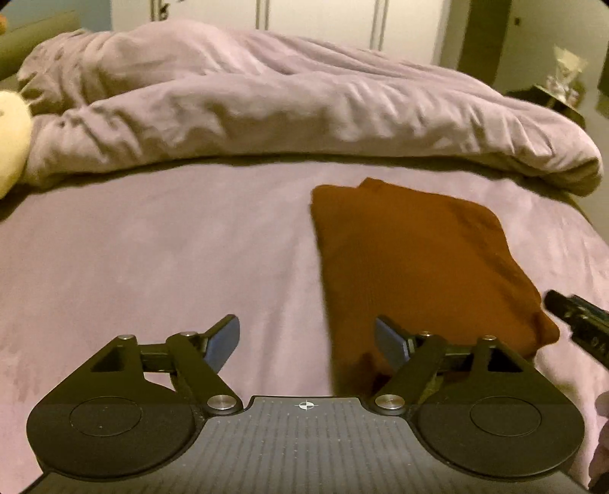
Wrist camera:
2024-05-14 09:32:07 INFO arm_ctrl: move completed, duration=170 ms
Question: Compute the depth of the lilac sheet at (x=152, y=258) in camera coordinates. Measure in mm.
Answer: The camera is separated from the lilac sheet at (x=152, y=258) by 295 millimetres.

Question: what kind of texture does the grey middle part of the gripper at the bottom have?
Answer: fine parallel ridges

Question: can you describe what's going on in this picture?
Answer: a black two-fingered gripper is reaching over a bed with a pale pinkish sheet, where a brown piece of fabric is lying folded. a duvet is bunched up along the far side, with part of a pale yellow object at the left edge. white cupboard doors are visible in the background, and part of another dark gripper shows at the right edge.

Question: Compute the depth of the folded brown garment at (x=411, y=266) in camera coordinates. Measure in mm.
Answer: The camera sees the folded brown garment at (x=411, y=266) at a depth of 237 millimetres.

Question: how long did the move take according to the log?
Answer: the log says it took 170 ms.

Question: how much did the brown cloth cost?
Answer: i can't tell its price from a photo.

